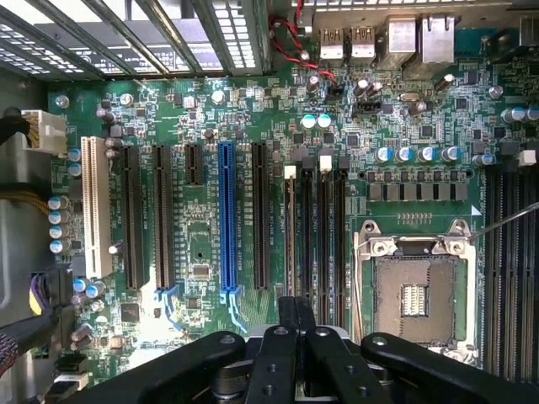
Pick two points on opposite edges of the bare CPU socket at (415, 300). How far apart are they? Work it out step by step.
Actual span ≈ 4.9 cm
Opposite edges: (376, 300), (453, 300)
Span in pixels = 453 − 376 = 77 px
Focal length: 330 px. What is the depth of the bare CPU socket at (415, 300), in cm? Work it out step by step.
Distance = focal length × actual span / span in pixels = 330 × 4.9 / 77 = 21.0 cm
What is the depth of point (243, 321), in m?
0.213
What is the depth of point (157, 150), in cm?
20.3
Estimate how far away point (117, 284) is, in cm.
21.5
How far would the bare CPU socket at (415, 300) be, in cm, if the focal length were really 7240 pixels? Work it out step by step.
Distance = focal length × actual span / span in pixels = 7240 × 4.9 / 77 = 460.7 cm
